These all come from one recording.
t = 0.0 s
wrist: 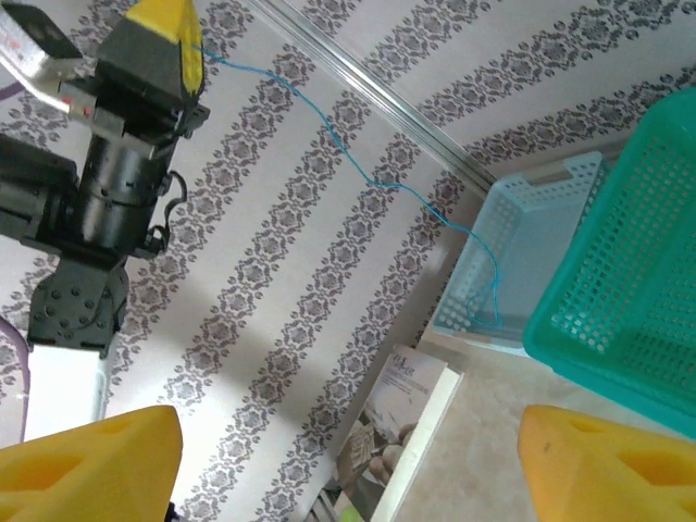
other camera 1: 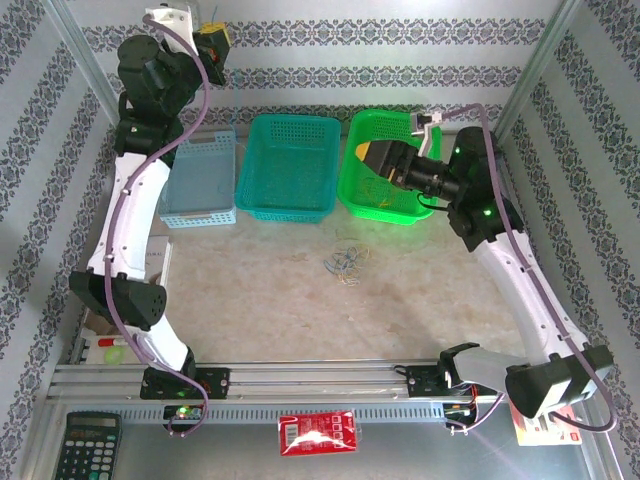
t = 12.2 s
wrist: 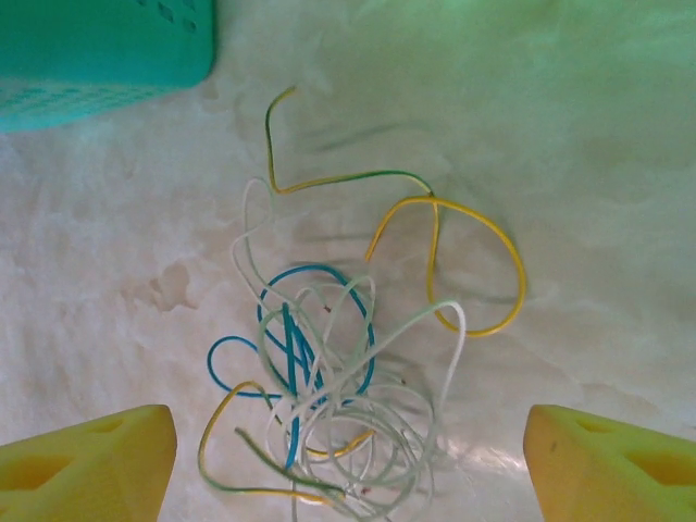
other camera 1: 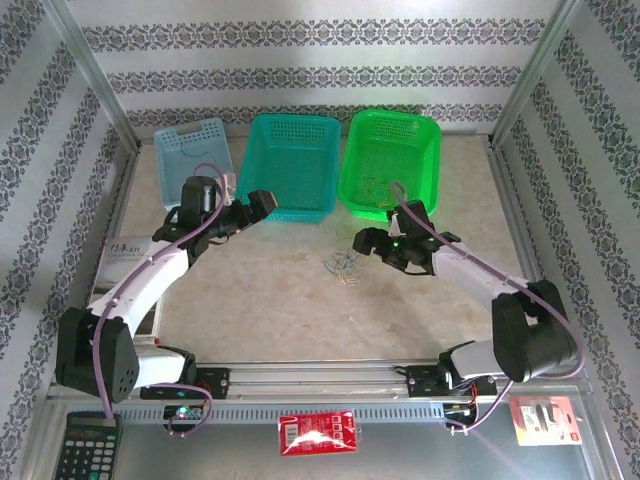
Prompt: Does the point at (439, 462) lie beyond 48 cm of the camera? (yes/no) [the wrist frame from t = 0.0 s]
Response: yes

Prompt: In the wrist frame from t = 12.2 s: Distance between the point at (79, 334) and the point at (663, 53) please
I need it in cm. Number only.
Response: 36.5

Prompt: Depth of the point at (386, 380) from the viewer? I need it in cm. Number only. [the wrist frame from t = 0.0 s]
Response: 79.0

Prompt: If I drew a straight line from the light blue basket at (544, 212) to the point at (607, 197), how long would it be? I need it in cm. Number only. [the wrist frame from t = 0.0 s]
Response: 23.7

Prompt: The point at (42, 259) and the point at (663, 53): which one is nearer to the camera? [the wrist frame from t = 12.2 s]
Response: point at (663, 53)

